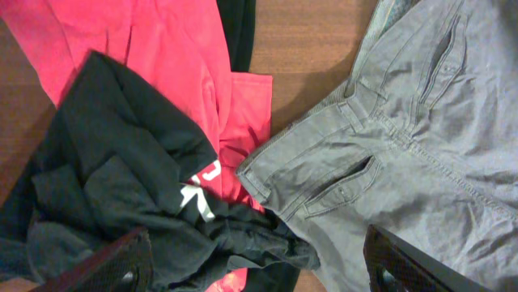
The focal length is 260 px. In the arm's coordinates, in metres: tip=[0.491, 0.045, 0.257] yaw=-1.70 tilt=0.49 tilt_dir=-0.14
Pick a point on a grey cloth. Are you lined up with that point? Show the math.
Grey cloth: at (394, 159)
Spot straight below the gripper: (257, 180)
Offset right in the image ≈ 0.191 m
Offset up in the image ≈ 0.027 m
Image right, in the arm's axes = (cos(yaw), sin(yaw)) = (cos(-1.70), sin(-1.70)) = (-0.129, -0.992)
Image up, in the arm's axes = (-sin(yaw), cos(yaw)) = (0.992, -0.129)
Move = offset right × image right + offset up × image up = 0.191 × (-0.129, -0.992) + 0.027 × (0.992, -0.129) = (0.002, -0.193) m
Goal = tip + move = (0.491, 0.045) + (0.002, -0.193) = (0.493, -0.148) m
Length of the move = √(0.002² + (-0.193)²) = 0.193 m
Lined up (within 0.02 m)? 0.193 ≥ 0.02, so no
